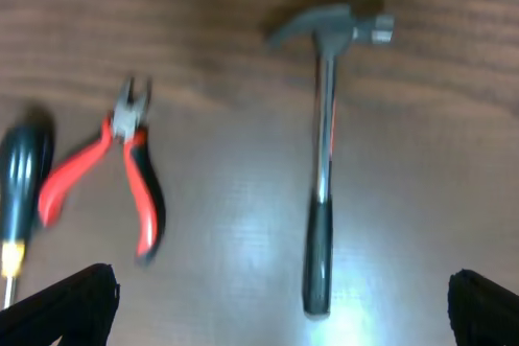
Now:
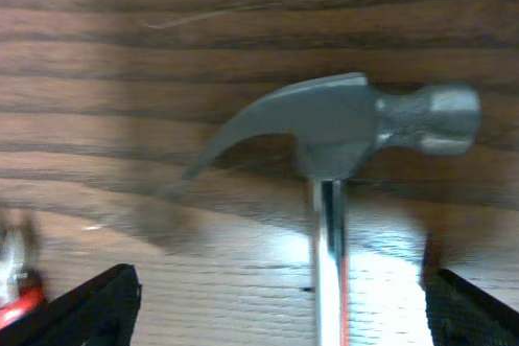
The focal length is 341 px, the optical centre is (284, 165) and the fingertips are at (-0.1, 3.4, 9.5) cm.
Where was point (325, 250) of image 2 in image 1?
[329, 94]
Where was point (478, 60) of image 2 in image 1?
out of view
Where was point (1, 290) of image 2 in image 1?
[128, 128]
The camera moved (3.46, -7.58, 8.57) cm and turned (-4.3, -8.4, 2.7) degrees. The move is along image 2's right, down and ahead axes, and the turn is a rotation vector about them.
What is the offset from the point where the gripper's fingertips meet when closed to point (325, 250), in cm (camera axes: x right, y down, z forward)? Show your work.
In image 1: (329, 94)
Lens distortion: small
Without the rotation = (329, 94) rotated by (4.3, 8.4, -2.7) degrees = (378, 61)
Disparity in y = 61 − 250 = -189 px
Pixels from centre = 61 − 165 = -104 px
Depth = (focal length × move down − pixels from centre × move ahead) / disparity = (341 × (-7.58) − (-104) × 8.57) / (-189) = (-2584.78 − (-891.28)) / (-189) = -1693.5 / (-189) = 9.0 cm
Right of the camera = (x − centre x) × depth / focal length = (325 − 284) × 9.0 / 341 = 1.1 cm
Down from the camera = (y − centre y) × depth / focal length = (250 − 165) × 9.0 / 341 = 2.2 cm
From the fingertips = (right, down, depth) − fingertips = (1.1, 2.2, 9.0) − (-0.1, 3.4, 9.5) = (1.2, -1.2, -0.5) cm
Between the fingers? maybe
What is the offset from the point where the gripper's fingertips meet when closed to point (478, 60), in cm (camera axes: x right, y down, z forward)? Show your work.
In image 1: out of view, so can't triangulate
Depth by eye ≈ 7.9 cm
Right of the camera = (x − centre x) × depth / focal length = (478 − 284) × 7.9 / 341 = 4.5 cm
Down from the camera = (y − centre y) × depth / focal length = (60 − 165) × 7.9 / 341 = -2.4 cm
From the fingertips = (right, down, depth) − fingertips = (4.5, -2.4, 7.9) − (-0.1, 3.4, 9.5) = (4.6, -5.8, -1.6) cm
Between the fingers? no
